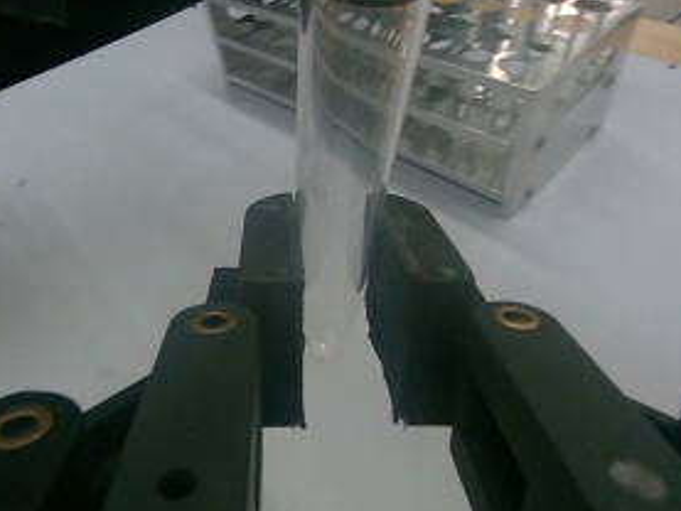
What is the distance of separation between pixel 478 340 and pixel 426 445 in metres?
0.14

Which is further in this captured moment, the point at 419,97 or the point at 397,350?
the point at 419,97

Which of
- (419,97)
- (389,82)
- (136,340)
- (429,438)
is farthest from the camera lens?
(419,97)

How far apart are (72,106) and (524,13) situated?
0.33m

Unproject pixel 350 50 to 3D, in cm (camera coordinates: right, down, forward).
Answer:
(0.1, -2.4, 6.2)

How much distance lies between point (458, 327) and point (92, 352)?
214 millimetres

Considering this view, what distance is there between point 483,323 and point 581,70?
226mm

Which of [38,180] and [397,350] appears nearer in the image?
[397,350]

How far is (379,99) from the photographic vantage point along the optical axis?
0.222 feet

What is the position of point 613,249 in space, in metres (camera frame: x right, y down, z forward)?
(0.128, -0.003, 0.264)

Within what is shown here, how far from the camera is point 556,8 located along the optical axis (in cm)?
27.8

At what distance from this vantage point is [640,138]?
31.9 centimetres

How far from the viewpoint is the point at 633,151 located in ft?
1.02

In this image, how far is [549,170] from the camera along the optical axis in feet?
0.95

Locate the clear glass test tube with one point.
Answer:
(352, 136)

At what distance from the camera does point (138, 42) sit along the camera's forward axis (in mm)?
469

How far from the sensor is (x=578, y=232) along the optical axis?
0.27 m

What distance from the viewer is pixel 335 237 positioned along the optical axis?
0.284 ft
